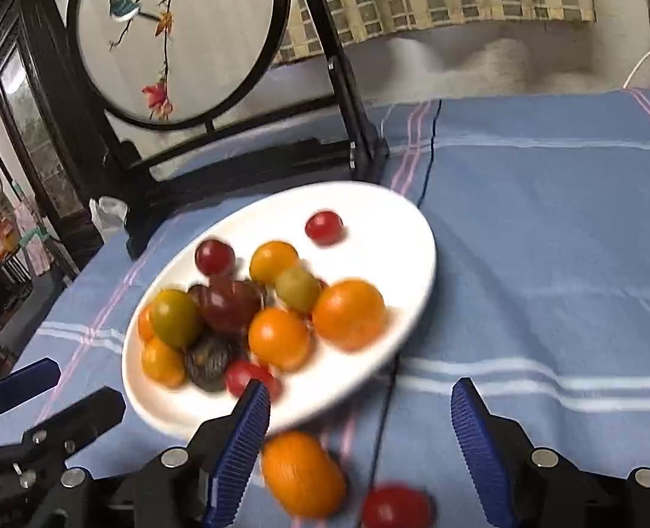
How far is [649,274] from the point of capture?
0.600ft

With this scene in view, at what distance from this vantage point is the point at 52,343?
0.389 meters

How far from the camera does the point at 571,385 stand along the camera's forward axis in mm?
158

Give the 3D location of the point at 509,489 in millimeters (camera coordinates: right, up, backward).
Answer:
(39, -48, -61)

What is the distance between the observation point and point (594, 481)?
0.059 meters

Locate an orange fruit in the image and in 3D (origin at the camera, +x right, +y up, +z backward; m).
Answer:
(303, 475), at (-0.011, -0.092, -0.145)

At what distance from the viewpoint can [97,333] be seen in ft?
1.187

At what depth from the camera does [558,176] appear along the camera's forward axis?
29.9 centimetres

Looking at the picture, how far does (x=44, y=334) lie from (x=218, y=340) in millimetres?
376

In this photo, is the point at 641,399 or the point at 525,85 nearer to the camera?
the point at 641,399

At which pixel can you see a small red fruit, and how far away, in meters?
(396, 511), 0.128 meters

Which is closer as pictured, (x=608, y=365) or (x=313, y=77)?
(x=608, y=365)

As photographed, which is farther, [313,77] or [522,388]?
[313,77]

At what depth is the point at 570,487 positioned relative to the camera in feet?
0.178

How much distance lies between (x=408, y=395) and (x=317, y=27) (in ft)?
1.061

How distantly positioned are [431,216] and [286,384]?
7.52 inches

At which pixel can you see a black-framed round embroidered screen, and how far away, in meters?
[191, 32], 0.332 meters

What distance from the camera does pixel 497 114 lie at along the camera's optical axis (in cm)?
43.7

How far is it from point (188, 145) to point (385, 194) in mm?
273

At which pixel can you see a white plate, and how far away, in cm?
[390,225], 28.5 cm

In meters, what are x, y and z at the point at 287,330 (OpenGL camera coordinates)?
(-0.022, -0.039, -0.215)

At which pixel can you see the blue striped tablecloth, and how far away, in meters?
[631,273], 0.190 meters
